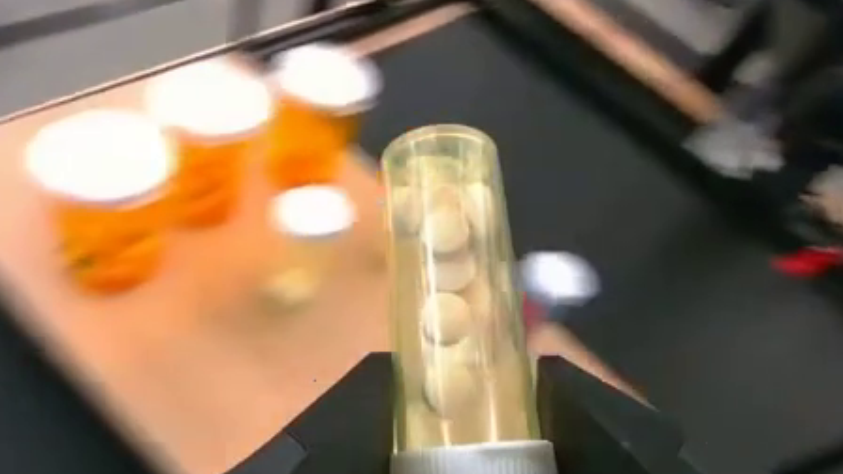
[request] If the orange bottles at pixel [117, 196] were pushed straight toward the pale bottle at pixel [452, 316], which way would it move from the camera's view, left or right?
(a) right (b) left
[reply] a
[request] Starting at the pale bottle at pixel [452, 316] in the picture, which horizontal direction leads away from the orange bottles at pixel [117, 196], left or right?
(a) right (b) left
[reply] a
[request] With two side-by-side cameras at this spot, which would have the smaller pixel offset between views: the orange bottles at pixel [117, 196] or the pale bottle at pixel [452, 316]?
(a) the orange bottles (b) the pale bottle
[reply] a
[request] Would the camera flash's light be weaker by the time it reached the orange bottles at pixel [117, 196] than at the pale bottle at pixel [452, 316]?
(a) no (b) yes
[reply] b
